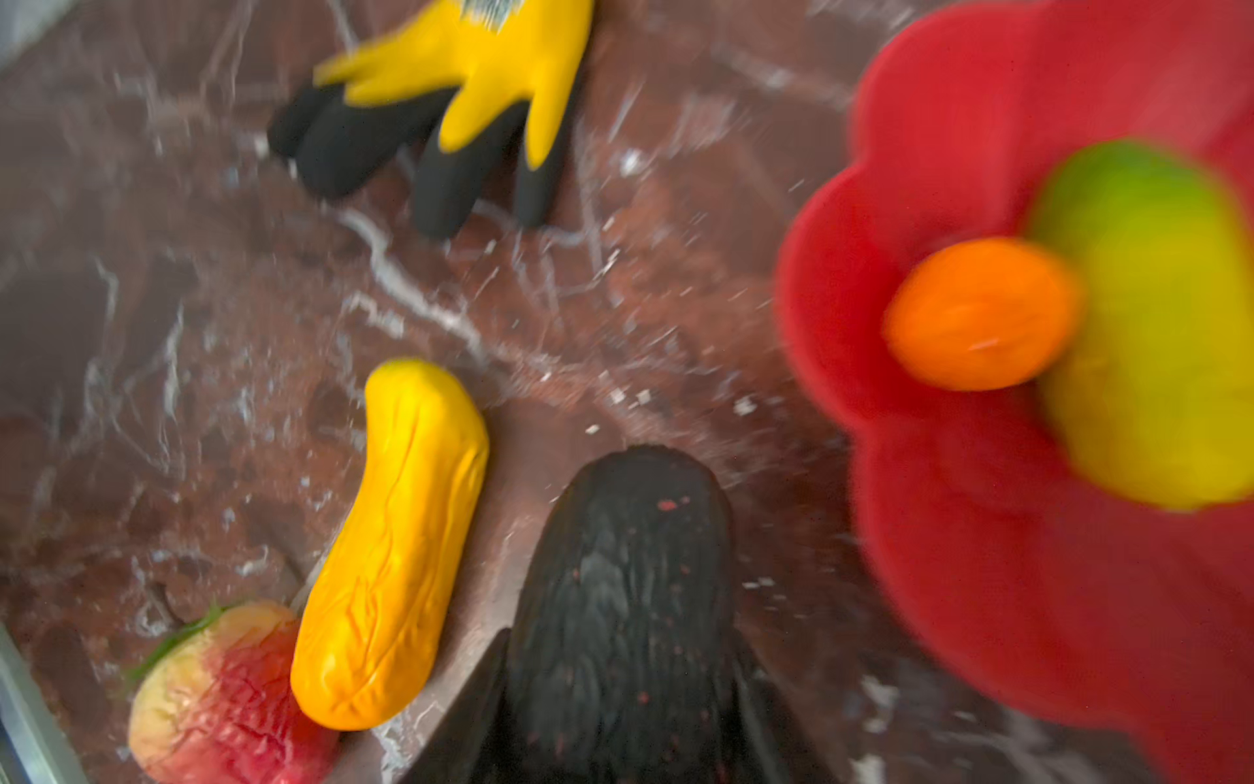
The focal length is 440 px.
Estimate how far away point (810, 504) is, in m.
0.17
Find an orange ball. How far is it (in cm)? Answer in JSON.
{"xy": [981, 319], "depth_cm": 14.2}
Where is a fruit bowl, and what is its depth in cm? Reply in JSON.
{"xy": [1077, 597], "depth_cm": 14.7}
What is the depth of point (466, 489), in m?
0.17
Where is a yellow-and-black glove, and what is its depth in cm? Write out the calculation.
Location: (481, 63)
Edges: (274, 119), (571, 119)
Size in the image = 571 - 274 = 297 px
Physical size ≈ 12.5 cm
Distance = focal length × physical size / size in the image = 440 × 12.5 / 297 = 18.5 cm
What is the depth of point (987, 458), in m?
0.17
